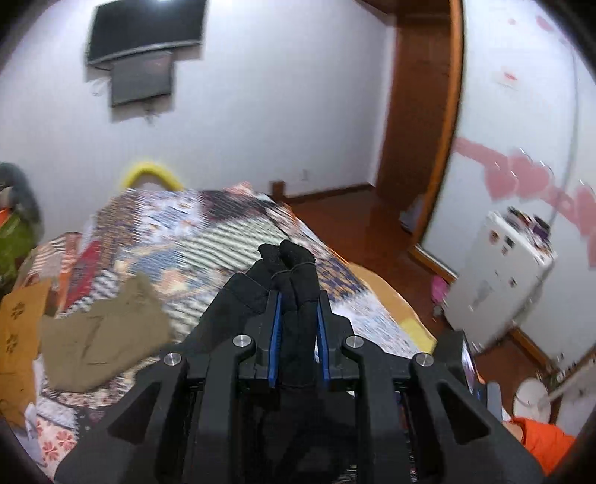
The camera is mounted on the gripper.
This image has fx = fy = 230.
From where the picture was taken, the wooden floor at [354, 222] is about 69.1 inches away.
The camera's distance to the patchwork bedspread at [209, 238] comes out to 21.3 inches.
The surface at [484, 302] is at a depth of 28.0 inches.
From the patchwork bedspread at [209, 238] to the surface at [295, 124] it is 53.0 inches.
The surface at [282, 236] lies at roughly 22.2 inches from the camera.
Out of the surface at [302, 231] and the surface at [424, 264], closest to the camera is the surface at [302, 231].
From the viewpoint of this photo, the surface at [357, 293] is 16.7 inches away.
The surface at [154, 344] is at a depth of 10.2 inches.
